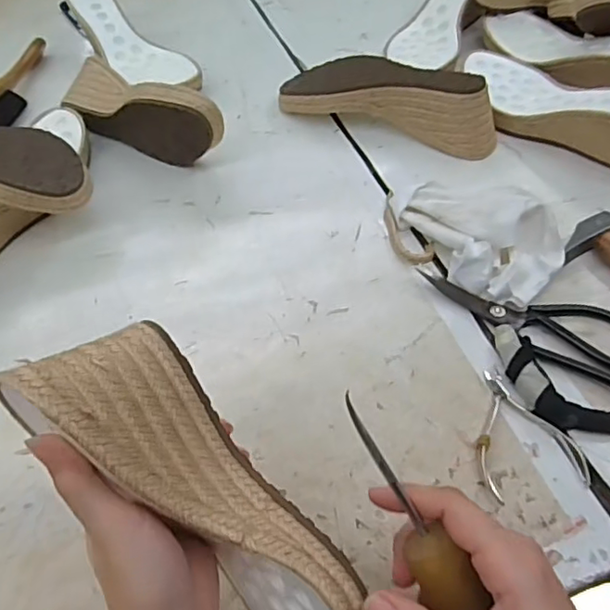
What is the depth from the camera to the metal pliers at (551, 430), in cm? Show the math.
Opposite edges: (499, 374), (499, 503)
Real span across the line of sight ≈ 9.4 cm
Span in pixels = 503 − 374 = 129 px
Focal length ≈ 570 px
Depth = focal length × real span / span in pixels = 570 × 9.4 / 129 = 41.5 cm
